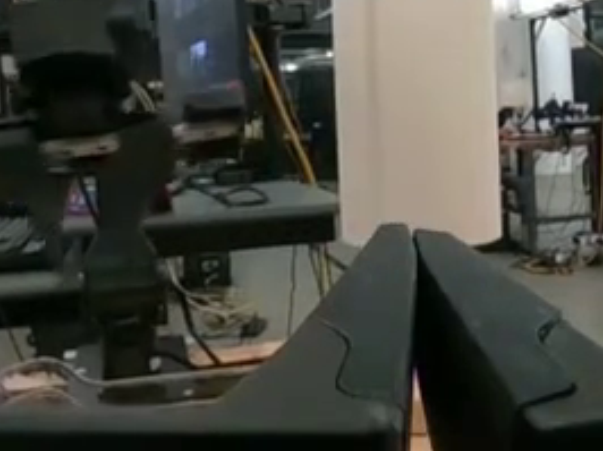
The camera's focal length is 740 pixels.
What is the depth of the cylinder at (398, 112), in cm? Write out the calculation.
True size: about 14.4 cm
Edge pixels: (336, 114), (494, 109)
Size in pixels = sqrt((494 - 336)^2 + (114 - 109)^2) = 158 px
Distance = focal length * true size / size in pixels = 740 * 14.4 / 158 = 67.4 cm
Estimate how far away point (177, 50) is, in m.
1.444
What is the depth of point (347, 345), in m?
0.068
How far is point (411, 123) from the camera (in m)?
0.647
